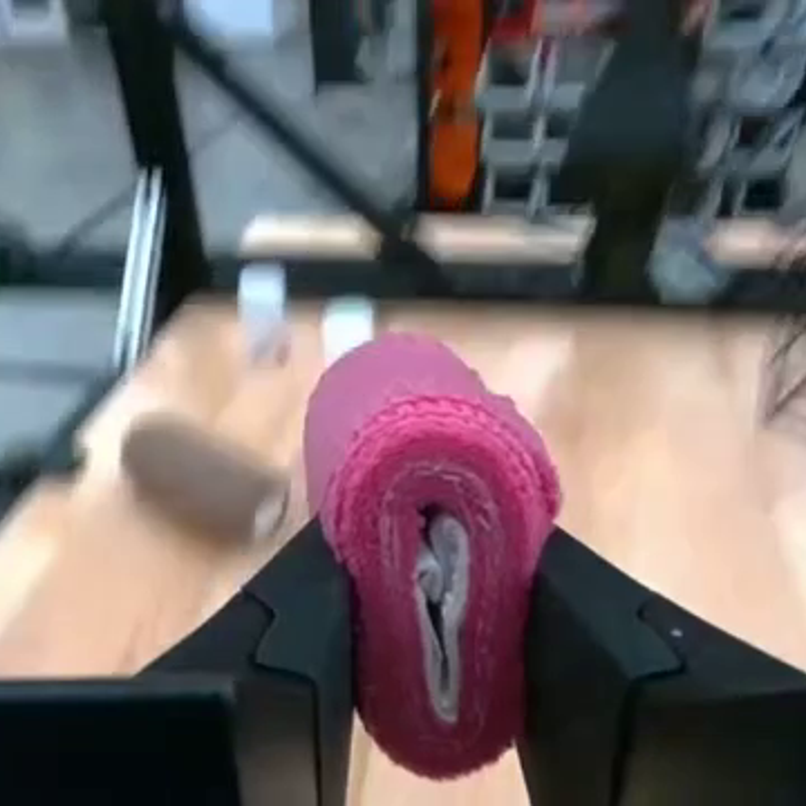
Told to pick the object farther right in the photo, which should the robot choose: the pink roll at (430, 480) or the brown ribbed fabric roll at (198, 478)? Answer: The pink roll.
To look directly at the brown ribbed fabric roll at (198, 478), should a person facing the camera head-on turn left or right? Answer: Right.
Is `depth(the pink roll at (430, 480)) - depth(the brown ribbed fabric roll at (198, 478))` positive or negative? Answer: Negative.
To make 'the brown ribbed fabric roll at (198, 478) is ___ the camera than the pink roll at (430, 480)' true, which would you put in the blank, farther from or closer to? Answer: Farther from.
